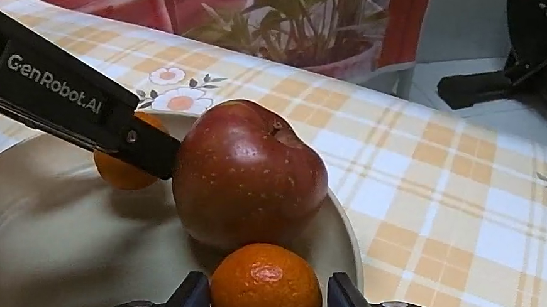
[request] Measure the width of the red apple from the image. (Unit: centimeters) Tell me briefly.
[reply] Close to 6 centimeters.
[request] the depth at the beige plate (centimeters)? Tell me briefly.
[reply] Roughly 21 centimeters.
